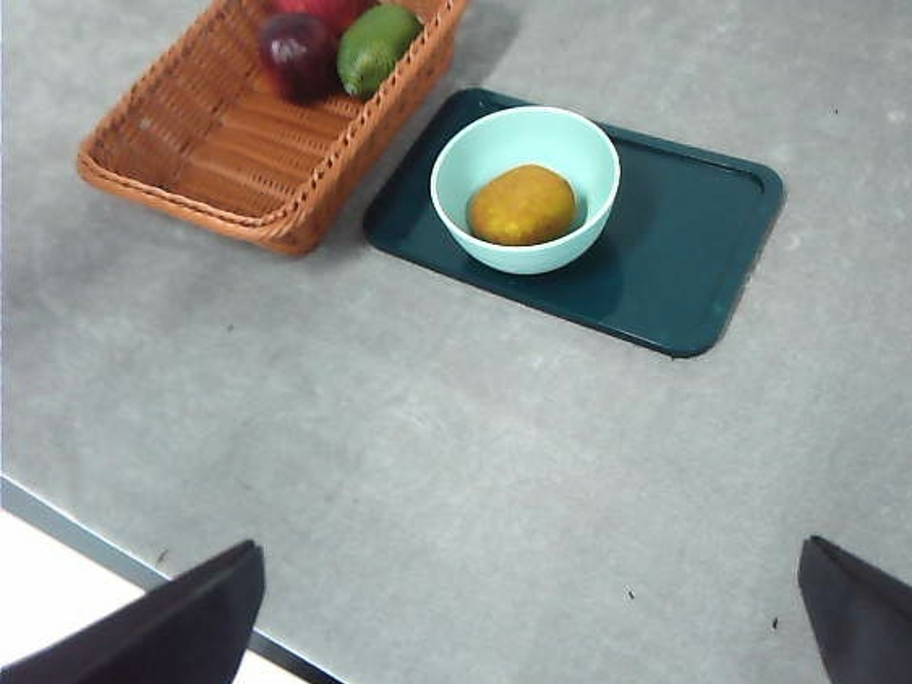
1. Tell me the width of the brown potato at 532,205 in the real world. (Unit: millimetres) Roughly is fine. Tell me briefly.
About 70 mm, judging by the image.
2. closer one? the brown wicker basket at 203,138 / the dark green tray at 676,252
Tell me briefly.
The dark green tray is nearer.
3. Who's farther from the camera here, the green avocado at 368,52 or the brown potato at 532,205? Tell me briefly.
I'd go with the green avocado.
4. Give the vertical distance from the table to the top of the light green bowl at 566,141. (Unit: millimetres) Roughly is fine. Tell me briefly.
Its top is 58 mm up.
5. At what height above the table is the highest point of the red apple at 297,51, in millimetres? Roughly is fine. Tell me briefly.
It reaches 69 mm.
